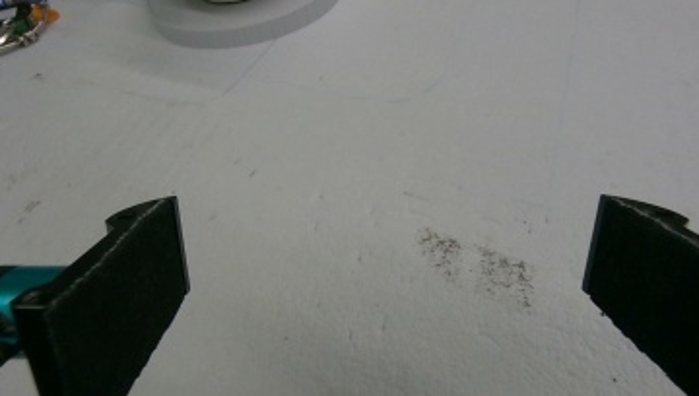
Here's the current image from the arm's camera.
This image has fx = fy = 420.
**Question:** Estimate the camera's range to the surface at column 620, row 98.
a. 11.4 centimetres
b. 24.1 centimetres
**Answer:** b

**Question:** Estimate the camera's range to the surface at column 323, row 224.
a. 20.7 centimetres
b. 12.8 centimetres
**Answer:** a

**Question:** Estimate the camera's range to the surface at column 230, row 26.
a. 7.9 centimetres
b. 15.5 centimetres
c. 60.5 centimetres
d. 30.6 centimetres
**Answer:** d

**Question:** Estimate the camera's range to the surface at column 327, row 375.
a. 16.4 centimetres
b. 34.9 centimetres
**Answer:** a

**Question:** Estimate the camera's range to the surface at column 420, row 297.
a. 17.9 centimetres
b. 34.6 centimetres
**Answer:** a

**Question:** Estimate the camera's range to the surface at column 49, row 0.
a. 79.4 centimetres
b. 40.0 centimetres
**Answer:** b

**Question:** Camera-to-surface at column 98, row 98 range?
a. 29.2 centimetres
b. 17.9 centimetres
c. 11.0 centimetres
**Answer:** a

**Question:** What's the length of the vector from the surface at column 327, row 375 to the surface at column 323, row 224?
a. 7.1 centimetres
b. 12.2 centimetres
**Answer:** a

